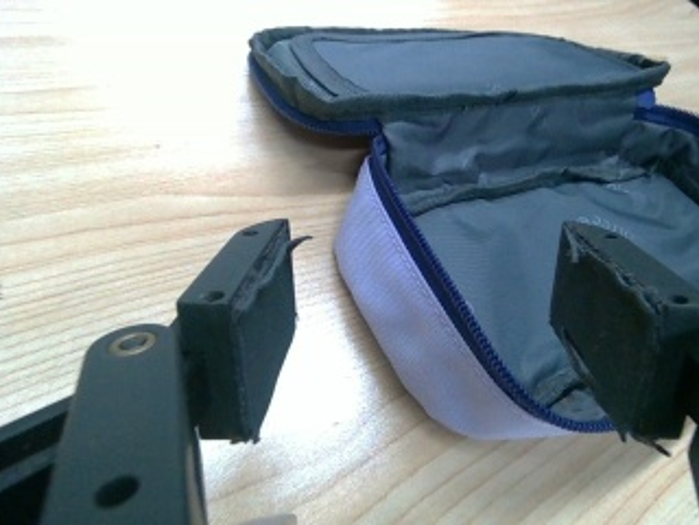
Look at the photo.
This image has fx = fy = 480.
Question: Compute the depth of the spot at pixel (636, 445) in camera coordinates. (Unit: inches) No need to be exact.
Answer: 7 inches

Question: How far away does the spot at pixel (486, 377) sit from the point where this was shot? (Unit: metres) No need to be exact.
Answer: 0.13 metres

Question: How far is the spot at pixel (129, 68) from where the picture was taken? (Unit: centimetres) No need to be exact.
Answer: 22 centimetres

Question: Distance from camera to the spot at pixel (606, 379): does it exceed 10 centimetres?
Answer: no

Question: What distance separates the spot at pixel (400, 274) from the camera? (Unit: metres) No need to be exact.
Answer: 0.15 metres

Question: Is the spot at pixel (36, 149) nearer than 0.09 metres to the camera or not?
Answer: no

